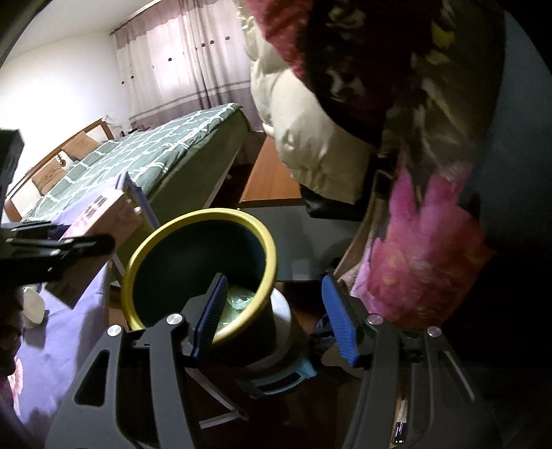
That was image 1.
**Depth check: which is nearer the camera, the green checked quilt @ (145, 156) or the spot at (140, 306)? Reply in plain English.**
Between the green checked quilt @ (145, 156) and the spot at (140, 306), the one that comes first in depth is the spot at (140, 306).

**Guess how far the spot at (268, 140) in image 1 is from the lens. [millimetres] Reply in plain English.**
The distance from the camera to the spot at (268, 140) in image 1 is 918 millimetres.

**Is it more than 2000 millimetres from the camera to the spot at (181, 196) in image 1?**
no

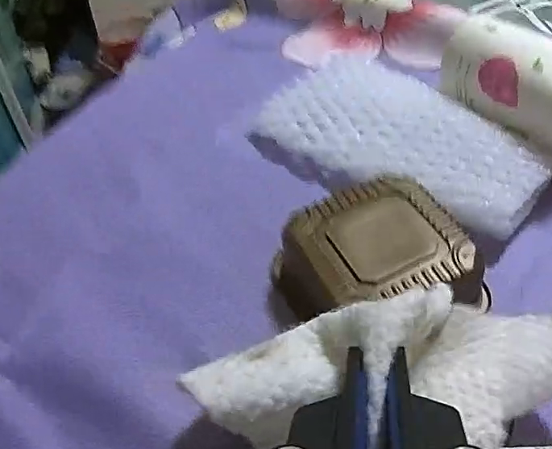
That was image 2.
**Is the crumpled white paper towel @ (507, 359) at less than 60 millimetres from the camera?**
no

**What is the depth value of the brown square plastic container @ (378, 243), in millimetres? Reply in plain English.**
By my estimate, the brown square plastic container @ (378, 243) is 169 millimetres from the camera.

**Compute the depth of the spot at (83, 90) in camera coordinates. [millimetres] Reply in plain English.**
The estimated depth of the spot at (83, 90) from the camera is 1791 millimetres.

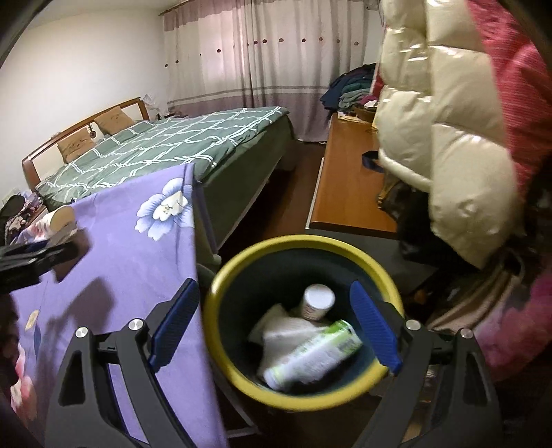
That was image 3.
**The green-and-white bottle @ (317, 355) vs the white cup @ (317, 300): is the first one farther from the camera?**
no

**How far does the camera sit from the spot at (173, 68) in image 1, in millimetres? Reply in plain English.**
In camera coordinates, the spot at (173, 68) in image 1 has a depth of 2133 millimetres.

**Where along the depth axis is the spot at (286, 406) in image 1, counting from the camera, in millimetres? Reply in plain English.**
Looking through the camera, the spot at (286, 406) in image 1 is about 582 millimetres away.

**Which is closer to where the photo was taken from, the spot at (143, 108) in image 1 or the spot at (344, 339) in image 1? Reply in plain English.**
Out of the spot at (143, 108) in image 1 and the spot at (344, 339) in image 1, closest to the camera is the spot at (344, 339) in image 1.

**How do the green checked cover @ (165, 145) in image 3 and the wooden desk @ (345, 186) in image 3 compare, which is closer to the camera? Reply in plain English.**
Between the green checked cover @ (165, 145) in image 3 and the wooden desk @ (345, 186) in image 3, the one that comes first in depth is the wooden desk.

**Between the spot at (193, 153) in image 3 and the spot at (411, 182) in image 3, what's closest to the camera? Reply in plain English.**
Looking at the spot at (193, 153) in image 3 and the spot at (411, 182) in image 3, the camera sits closer to the spot at (411, 182) in image 3.

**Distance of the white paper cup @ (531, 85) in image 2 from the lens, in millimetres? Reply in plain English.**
The scene depth at the white paper cup @ (531, 85) in image 2 is 197 millimetres.

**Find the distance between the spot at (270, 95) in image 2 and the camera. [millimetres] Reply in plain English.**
From where the picture was taken, the spot at (270, 95) in image 2 is about 293 millimetres away.

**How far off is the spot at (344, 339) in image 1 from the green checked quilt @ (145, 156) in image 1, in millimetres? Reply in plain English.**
The distance from the green checked quilt @ (145, 156) in image 1 to the spot at (344, 339) in image 1 is 1431 millimetres.

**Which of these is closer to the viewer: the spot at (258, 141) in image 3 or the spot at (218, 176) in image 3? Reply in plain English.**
Looking at the spot at (258, 141) in image 3 and the spot at (218, 176) in image 3, what sits nearer the lens is the spot at (218, 176) in image 3.

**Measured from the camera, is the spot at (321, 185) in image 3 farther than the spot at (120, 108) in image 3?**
no

